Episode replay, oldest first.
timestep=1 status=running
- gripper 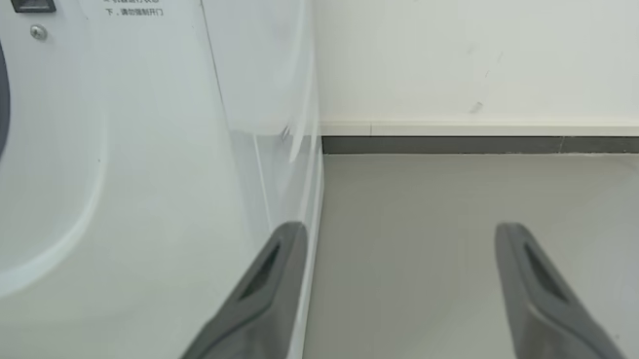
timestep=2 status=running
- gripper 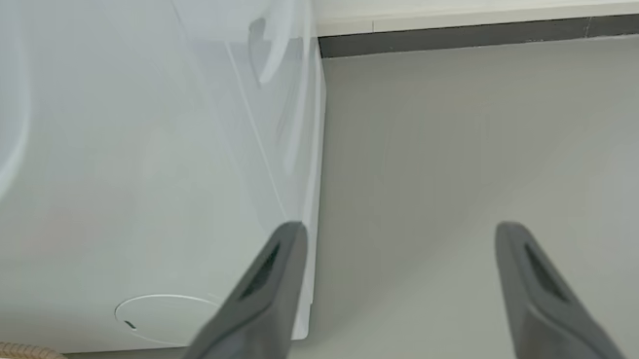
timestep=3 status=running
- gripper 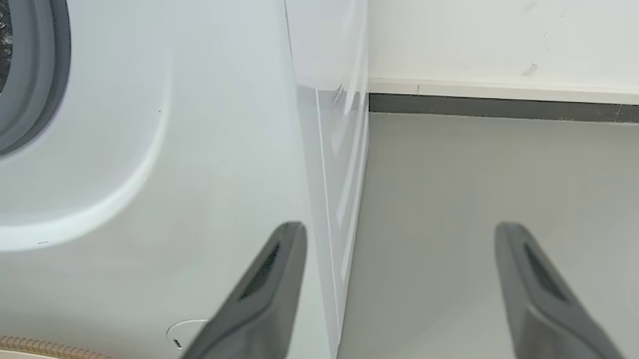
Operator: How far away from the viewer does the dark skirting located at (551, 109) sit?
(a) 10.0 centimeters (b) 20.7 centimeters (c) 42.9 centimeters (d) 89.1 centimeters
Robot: (d) 89.1 centimeters
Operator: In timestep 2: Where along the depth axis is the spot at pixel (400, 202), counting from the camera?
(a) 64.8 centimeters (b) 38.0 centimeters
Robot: (a) 64.8 centimeters
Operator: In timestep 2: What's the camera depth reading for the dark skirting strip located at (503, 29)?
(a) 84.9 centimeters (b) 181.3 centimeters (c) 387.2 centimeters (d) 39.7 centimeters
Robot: (a) 84.9 centimeters
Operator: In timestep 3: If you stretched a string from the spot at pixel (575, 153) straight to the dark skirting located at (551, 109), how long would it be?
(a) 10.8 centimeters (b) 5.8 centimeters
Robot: (a) 10.8 centimeters
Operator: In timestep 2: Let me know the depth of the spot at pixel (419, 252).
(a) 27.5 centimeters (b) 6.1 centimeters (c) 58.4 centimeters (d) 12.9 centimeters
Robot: (c) 58.4 centimeters
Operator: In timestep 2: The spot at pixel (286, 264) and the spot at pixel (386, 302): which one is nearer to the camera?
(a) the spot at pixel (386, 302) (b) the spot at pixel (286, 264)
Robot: (b) the spot at pixel (286, 264)
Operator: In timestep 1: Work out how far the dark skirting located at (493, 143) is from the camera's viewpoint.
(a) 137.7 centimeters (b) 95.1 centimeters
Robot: (b) 95.1 centimeters
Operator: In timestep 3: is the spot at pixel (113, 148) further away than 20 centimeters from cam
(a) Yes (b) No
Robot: (a) Yes
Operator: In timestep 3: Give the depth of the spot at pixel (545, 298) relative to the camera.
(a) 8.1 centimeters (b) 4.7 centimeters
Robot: (a) 8.1 centimeters
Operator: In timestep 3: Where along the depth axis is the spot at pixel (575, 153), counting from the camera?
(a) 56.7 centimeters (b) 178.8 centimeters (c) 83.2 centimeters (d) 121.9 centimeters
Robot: (c) 83.2 centimeters
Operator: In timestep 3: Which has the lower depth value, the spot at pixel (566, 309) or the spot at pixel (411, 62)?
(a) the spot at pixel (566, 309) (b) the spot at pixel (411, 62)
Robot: (a) the spot at pixel (566, 309)
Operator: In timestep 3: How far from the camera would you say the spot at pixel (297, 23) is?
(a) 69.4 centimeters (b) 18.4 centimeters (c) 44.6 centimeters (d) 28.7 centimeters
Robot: (d) 28.7 centimeters
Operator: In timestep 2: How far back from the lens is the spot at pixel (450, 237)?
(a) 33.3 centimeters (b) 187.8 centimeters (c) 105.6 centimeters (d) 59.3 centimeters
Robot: (d) 59.3 centimeters
